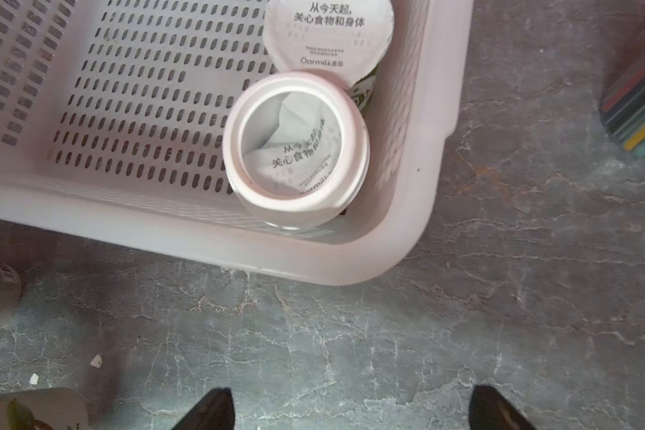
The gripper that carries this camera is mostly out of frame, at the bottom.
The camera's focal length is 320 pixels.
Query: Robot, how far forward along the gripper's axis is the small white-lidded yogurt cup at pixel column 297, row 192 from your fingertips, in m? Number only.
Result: 0.078
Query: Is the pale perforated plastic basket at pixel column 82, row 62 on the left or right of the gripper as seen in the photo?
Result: left
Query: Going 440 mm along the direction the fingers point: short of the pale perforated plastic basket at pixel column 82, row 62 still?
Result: no
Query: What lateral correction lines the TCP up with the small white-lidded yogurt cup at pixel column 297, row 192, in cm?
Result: 2.4 to the left
